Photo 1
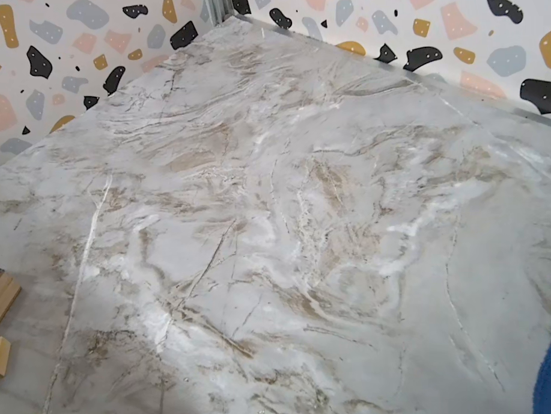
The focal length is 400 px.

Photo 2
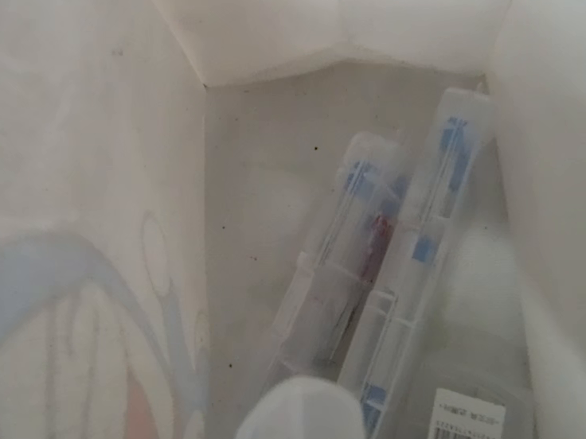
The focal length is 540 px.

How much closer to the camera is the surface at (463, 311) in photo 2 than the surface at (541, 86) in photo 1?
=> 10.7 in
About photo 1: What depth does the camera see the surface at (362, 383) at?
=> 11.4 in
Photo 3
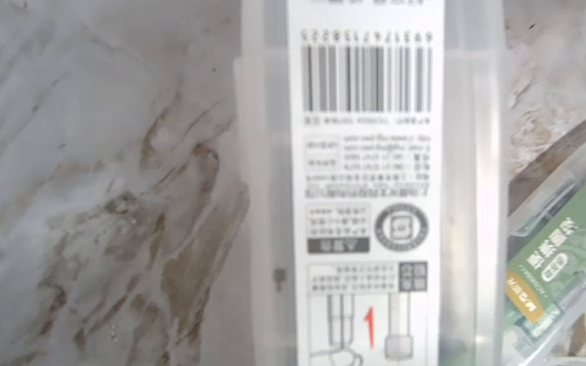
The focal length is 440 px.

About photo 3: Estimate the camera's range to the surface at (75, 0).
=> 8.1 in
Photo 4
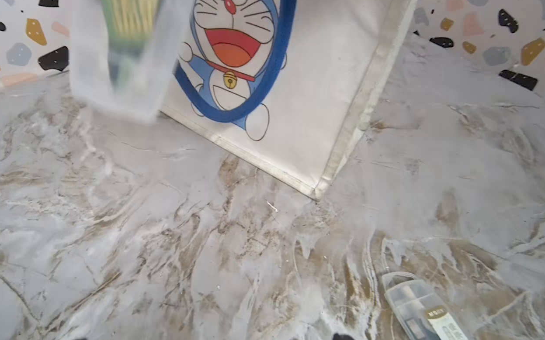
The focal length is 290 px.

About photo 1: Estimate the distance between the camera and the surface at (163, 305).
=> 13.8 in
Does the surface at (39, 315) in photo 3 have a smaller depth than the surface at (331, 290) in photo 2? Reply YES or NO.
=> YES
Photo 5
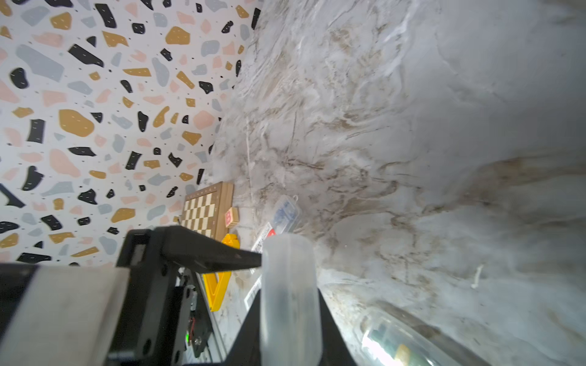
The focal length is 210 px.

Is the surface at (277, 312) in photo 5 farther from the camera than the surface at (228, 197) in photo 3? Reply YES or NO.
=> NO
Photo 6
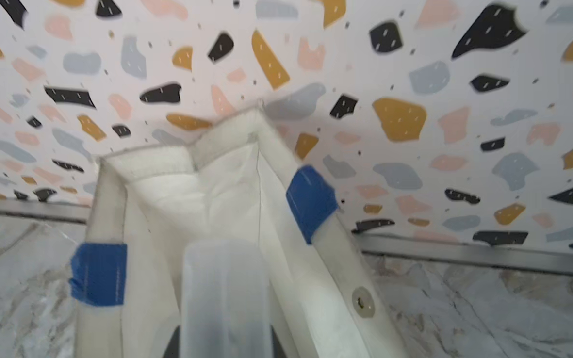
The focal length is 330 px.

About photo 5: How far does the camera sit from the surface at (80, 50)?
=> 18.3 in
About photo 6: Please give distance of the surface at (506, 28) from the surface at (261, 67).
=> 7.1 in
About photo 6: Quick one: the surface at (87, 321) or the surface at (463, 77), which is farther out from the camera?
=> the surface at (463, 77)
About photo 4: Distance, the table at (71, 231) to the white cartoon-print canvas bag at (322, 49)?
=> 11.9 in
